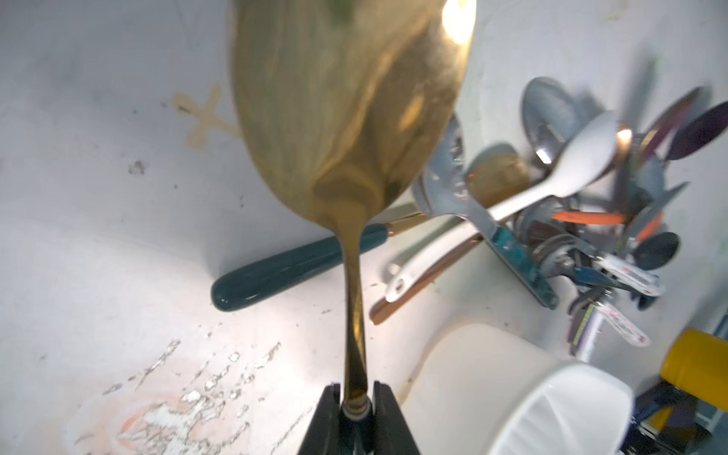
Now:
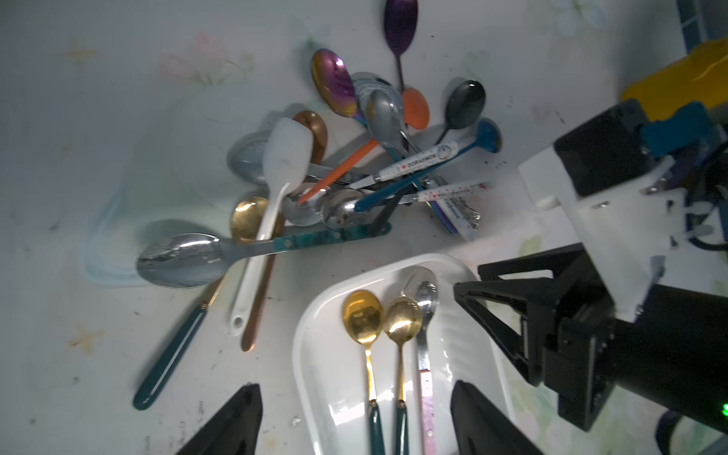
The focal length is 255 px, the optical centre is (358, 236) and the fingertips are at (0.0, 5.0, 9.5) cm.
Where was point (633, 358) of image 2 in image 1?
out of view
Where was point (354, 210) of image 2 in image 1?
[571, 273]
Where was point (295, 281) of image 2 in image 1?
[463, 285]
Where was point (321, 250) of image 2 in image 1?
[503, 273]
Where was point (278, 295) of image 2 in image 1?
[440, 285]
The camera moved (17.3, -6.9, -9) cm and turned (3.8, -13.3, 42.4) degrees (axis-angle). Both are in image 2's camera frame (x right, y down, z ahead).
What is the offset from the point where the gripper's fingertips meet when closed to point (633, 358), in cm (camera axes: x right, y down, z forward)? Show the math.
Same point in image 1: out of view, so can't triangulate
Depth by eye ≈ 12.4 cm
Right of the camera ≈ 13.5 cm
Down from the camera ≈ 5.5 cm
Offset = (right, down, depth) - fingertips = (13.5, 5.5, 12.4) - (0.0, 5.0, 9.5) = (13.5, 0.5, 2.9) cm
Would the fingertips close on that exact spot? no
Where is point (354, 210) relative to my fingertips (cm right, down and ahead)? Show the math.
Same point in image 1: (571, 273)
Lens distortion: small
Without the rotation = (571, 273) rotated by (-3.8, 13.3, -42.4) degrees = (654, 83)
Shift in x = 654 - 354 = 300 px
Pixels from centre = 654 - 358 = 296 px
Depth = (focal length · move right - pixels from centre · move ahead) / shift = (255 · 17.3 - 296 · (-9)) / 300 = (4411.5 - (-2664)) / 300 = 7075.5 / 300 = 23.6 cm
Right of the camera = (x - centre x) · depth / focal length = (354 - 358) · 23.6 / 255 = -0.4 cm
Down from the camera = (y - centre y) · depth / focal length = (210 - 236) · 23.6 / 255 = -2.4 cm
Offset = (right, down, depth) - fingertips = (-0.4, -2.4, 23.6) - (0.0, 5.0, 9.5) = (-0.4, -7.4, 14.1) cm
Would the fingertips close on that exact spot? no
